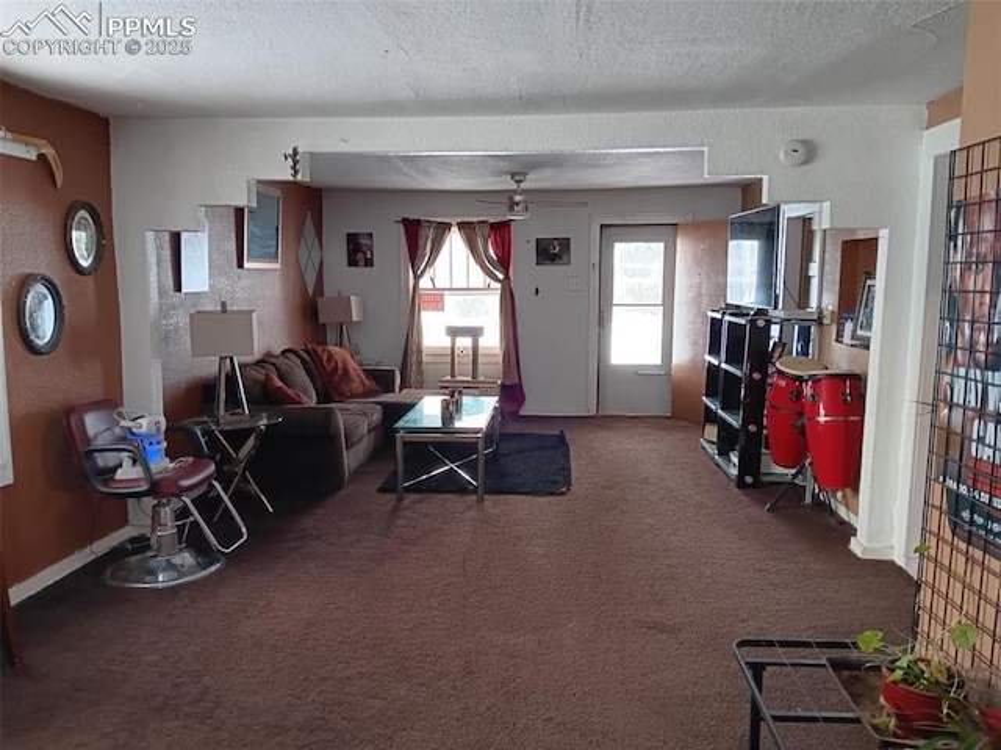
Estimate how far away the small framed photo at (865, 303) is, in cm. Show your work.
Opposite edges: (870, 273), (861, 340)
True span: about 38.6 cm
Apparent span = sqrt((870 - 861)^2 + (340 - 273)^2) = 68 px
Focal length: about 730 px
Depth = focal length * true span / apparent span = 730 * 38.6 / 68 = 414.4 cm
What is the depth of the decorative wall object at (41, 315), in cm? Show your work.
Opposite edges: (40, 273), (40, 356)
True span: about 36.9 cm
Apparent span = 356 - 273 = 83 px
Depth = focal length * true span / apparent span = 730 * 36.9 / 83 = 324.5 cm
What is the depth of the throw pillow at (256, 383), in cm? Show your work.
Opposite edges: (253, 363), (257, 404)
True span: about 28.1 cm
Apparent span = sqrt((257 - 253)^2 + (404 - 363)^2) = 41 px
Depth = focal length * true span / apparent span = 730 * 28.1 / 41 = 500.3 cm
